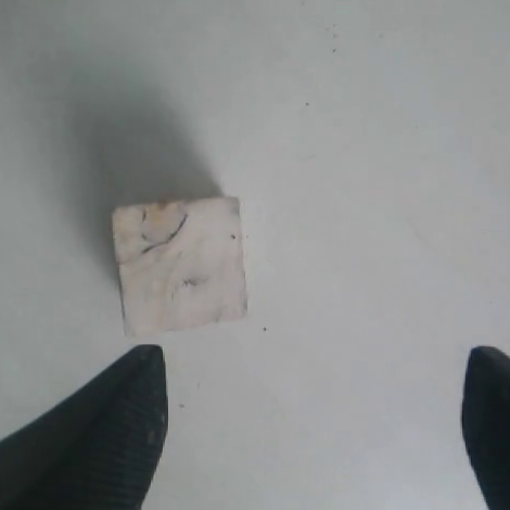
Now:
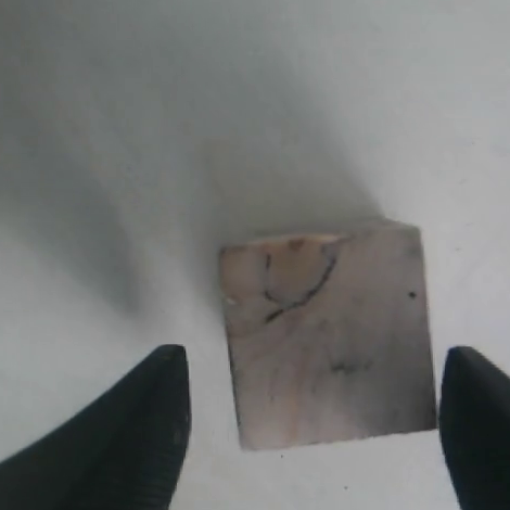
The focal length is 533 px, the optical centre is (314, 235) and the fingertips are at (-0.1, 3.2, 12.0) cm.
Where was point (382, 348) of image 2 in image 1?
[215, 269]
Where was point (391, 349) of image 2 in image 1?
[220, 270]
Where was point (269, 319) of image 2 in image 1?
[144, 252]
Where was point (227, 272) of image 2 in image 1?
[117, 222]
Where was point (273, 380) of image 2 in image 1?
[147, 289]
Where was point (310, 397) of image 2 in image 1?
[170, 300]
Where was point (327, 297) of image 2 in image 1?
[181, 238]
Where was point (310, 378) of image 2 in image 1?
[170, 288]
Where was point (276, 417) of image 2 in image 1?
[148, 313]
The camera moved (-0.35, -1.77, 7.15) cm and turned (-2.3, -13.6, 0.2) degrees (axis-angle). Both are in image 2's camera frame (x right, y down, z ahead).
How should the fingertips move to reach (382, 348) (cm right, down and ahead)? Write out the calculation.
Same point in image 1: (215, 269)
Lens distortion: small
Without the rotation = (215, 269) rotated by (2.3, 13.6, -0.2) degrees = (343, 247)
Shift in y = 247 - 348 = -101 px
Pixels from centre = 247 - 235 = 12 px
Depth = (focal length * move down - pixels from centre * move ahead) / shift = (533 * (-1.77) - 12 * 7.15) / (-101) = (-943.41 - 85.8) / (-101) = -1029.21 / (-101) = 10.2 cm
Right of the camera = (x - centre x) * depth / focal length = (382 - 314) * 10.2 / 533 = 1.3 cm
Down from the camera = (y - centre y) * depth / focal length = (348 - 235) * 10.2 / 533 = 2.2 cm
From the fingertips = (right, down, depth) - fingertips = (1.3, 2.2, 10.2) - (-0.1, 3.2, 12.0) = (1.4, -1.0, -1.8) cm
Between the fingers? maybe
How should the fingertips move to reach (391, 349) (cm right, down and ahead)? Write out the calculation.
Same point in image 1: (220, 270)
Lens distortion: small
Without the rotation = (220, 270) rotated by (2.3, 13.6, -0.2) degrees = (348, 248)
Shift in y = 248 - 349 = -101 px
Pixels from centre = 248 - 235 = 13 px
Depth = (focal length * move down - pixels from centre * move ahead) / shift = (533 * (-1.77) - 13 * 7.15) / (-101) = (-943.41 - 92.95) / (-101) = -1036.36 / (-101) = 10.3 cm
Right of the camera = (x - centre x) * depth / focal length = (391 - 314) * 10.3 / 533 = 1.5 cm
Down from the camera = (y - centre y) * depth / focal length = (349 - 235) * 10.3 / 533 = 2.2 cm
From the fingertips = (right, down, depth) - fingertips = (1.5, 2.2, 10.3) - (-0.1, 3.2, 12.0) = (1.6, -1.0, -1.7) cm
Between the fingers? maybe
